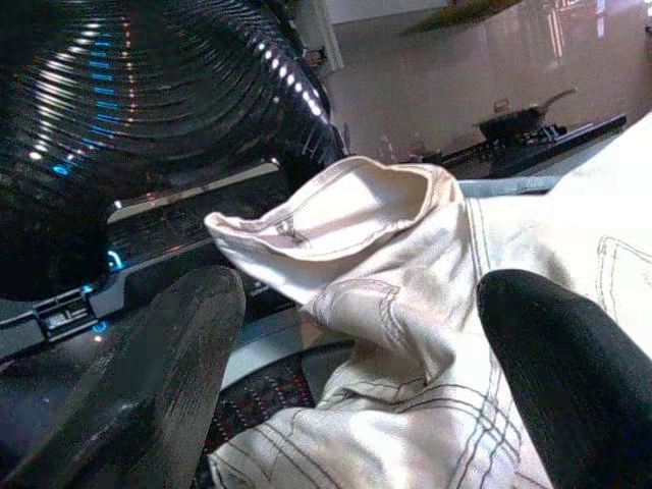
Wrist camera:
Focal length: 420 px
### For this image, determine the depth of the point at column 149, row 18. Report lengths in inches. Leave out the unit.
16.4

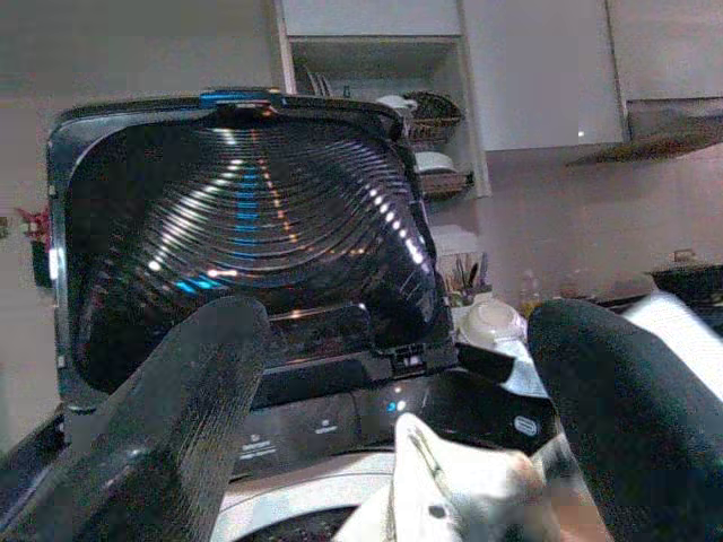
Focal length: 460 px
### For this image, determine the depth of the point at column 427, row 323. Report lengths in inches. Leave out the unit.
21.5

